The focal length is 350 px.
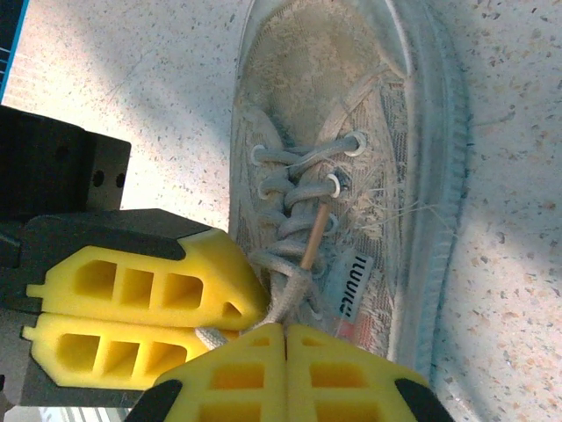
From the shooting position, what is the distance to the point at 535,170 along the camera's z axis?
129 millimetres

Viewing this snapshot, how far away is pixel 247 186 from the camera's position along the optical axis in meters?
0.15

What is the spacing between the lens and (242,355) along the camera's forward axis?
7.3 centimetres

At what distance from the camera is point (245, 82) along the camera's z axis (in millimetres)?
152

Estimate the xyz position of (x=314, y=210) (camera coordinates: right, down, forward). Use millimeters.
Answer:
(12, -1, 126)

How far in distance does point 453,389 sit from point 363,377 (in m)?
0.10

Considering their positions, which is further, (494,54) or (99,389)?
(494,54)

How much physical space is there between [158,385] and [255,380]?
0.02 m

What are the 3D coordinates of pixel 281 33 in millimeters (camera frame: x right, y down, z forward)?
(0, -74, 141)

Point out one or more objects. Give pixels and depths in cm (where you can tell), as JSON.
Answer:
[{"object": "sneaker", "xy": [351, 158], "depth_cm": 12.3}, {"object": "thin white laces", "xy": [290, 189]}]

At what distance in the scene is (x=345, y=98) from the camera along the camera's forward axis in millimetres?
123

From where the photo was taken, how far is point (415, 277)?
11.5 cm

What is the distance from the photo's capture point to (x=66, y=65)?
0.39m

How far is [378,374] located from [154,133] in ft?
0.87

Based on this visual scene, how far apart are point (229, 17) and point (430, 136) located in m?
0.18

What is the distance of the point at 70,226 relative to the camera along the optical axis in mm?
89

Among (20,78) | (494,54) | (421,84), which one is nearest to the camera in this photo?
(421,84)
